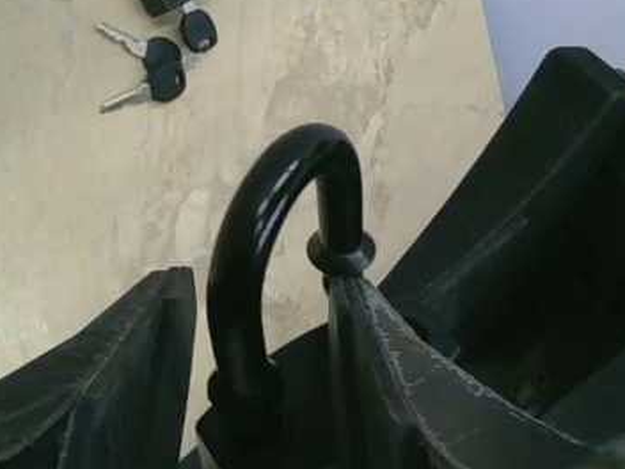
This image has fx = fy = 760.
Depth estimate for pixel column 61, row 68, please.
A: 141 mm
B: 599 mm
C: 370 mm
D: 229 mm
C: 370 mm
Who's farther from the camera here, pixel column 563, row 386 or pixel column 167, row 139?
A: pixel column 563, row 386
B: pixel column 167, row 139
B: pixel column 167, row 139
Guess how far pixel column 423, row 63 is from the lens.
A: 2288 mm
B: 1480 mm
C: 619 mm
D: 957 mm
C: 619 mm
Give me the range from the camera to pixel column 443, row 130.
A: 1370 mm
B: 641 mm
B: 641 mm
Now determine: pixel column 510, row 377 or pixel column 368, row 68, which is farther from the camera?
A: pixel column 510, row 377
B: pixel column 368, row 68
B: pixel column 368, row 68
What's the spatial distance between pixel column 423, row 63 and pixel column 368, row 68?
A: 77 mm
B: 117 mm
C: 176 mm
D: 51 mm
A: 77 mm
